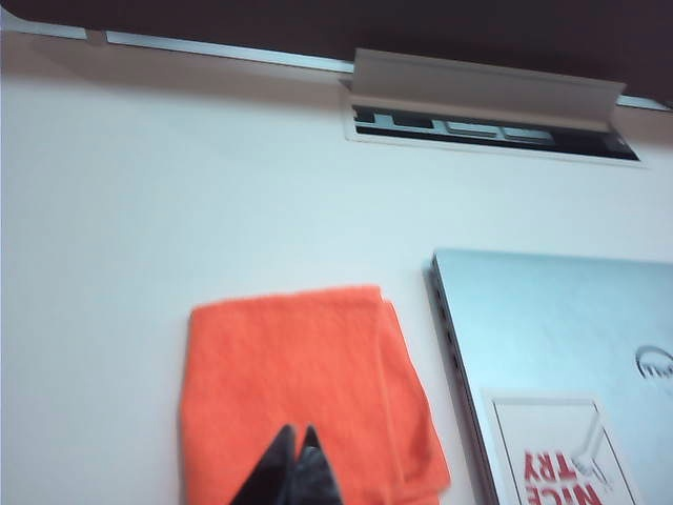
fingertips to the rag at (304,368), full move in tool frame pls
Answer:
left 2.1 cm / down 14.9 cm / forward 18.4 cm
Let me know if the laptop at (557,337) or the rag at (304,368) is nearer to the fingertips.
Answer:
rag
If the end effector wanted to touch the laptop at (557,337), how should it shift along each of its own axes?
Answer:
right 17.2 cm / down 15.9 cm / forward 23.3 cm
